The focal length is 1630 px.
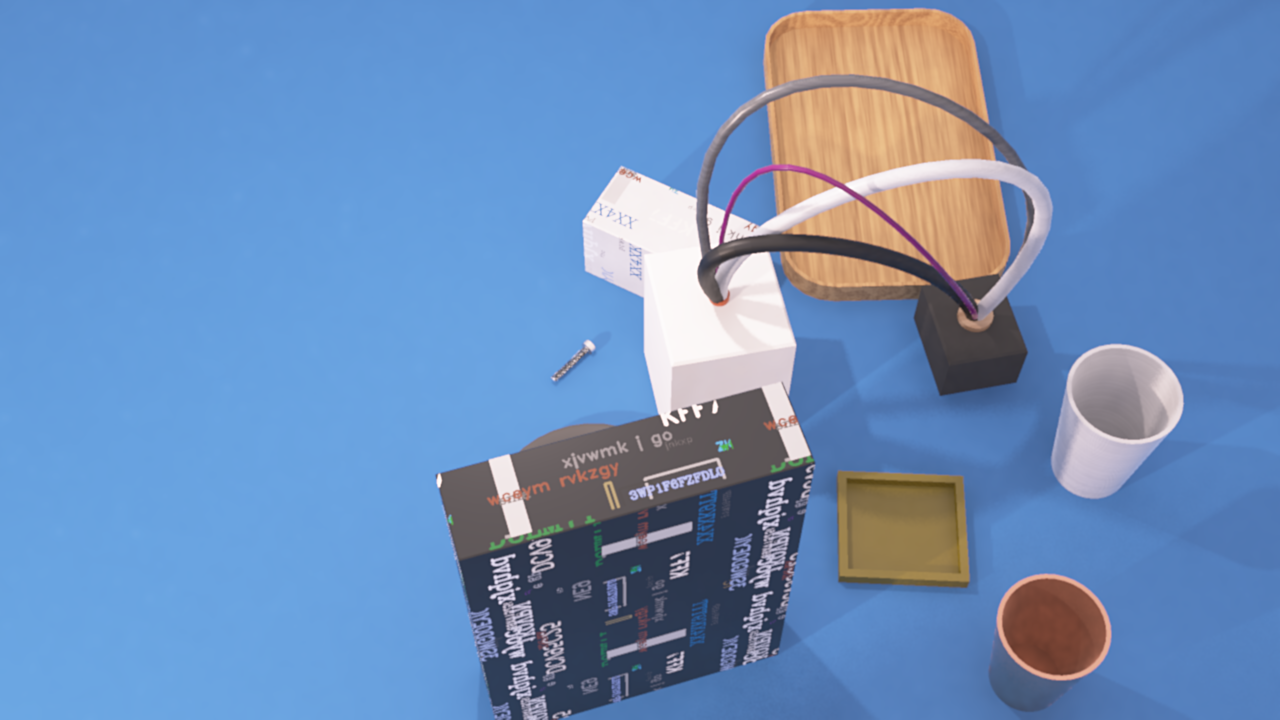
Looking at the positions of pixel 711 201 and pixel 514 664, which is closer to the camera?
pixel 514 664

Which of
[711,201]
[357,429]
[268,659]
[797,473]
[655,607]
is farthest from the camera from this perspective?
[711,201]

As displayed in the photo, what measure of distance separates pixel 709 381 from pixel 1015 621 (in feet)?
0.908

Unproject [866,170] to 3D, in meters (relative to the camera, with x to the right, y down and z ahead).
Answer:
(0.197, -0.165, 1.419)

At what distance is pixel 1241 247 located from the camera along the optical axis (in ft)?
4.526

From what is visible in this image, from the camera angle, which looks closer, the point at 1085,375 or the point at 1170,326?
the point at 1085,375

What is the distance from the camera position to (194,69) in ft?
4.869

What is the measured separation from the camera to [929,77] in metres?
1.474

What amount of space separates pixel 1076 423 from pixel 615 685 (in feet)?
1.247

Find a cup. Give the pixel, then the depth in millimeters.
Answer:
[1046,641], 1179 millimeters

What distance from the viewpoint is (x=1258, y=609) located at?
1209mm

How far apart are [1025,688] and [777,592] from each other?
0.189m

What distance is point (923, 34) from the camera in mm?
1501

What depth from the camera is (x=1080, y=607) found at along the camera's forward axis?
3.697 feet

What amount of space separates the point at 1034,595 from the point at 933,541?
115 millimetres

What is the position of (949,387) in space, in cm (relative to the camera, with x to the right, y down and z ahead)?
(24.6, 2.2, 129.3)

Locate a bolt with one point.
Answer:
[574, 360]

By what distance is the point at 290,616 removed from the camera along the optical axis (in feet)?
3.962

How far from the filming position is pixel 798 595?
1216mm
